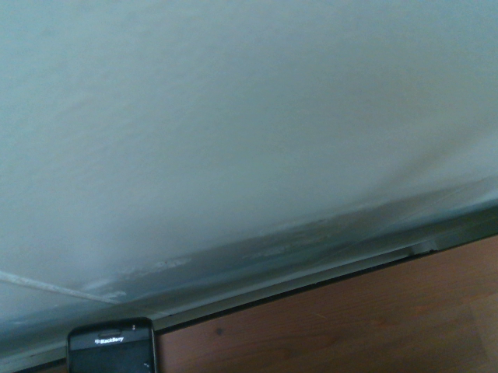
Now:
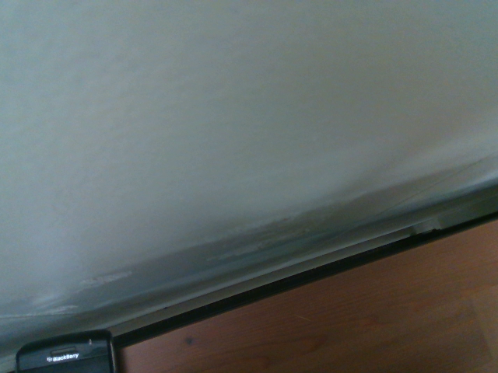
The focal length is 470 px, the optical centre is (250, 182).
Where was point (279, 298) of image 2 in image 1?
[300, 297]
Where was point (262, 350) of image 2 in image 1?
[284, 342]
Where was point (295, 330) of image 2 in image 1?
[313, 326]
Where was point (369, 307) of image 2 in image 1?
[379, 309]
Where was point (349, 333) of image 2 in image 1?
[362, 331]
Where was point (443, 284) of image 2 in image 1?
[446, 291]
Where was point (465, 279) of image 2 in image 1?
[465, 288]
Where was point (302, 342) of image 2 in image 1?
[319, 337]
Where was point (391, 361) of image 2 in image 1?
[398, 358]
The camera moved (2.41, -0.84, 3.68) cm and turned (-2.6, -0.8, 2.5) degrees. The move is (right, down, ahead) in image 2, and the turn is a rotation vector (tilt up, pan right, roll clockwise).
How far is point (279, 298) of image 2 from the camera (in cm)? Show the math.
Same point in image 1: (300, 297)
Lens distortion: small
Without the rotation = (300, 297) rotated by (2.6, 0.8, -2.5) degrees = (311, 272)
Shift in x = 311 − 279 = 32 px
Pixels from centre = 311 − 250 = 61 px
Depth = (focal length × move right − pixels from centre × move ahead) ÷ shift = (470 × 2.41 − 61 × 3.68) ÷ 32 = (1132.7 − 224.48) ÷ 32 = 908.22 ÷ 32 = 28.4 cm
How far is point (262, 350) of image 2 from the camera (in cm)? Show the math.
Same point in image 1: (284, 342)
Lens distortion: small
Without the rotation = (284, 342) rotated by (2.6, 0.8, -2.5) degrees = (296, 317)
Shift in x = 296 − 262 = 34 px
Pixels from centre = 296 − 250 = 46 px
Depth = (focal length × move right − pixels from centre × move ahead) ÷ shift = (470 × 2.41 − 46 × 3.68) ÷ 34 = (1132.7 − 169.28) ÷ 34 = 963.42 ÷ 34 = 28.3 cm
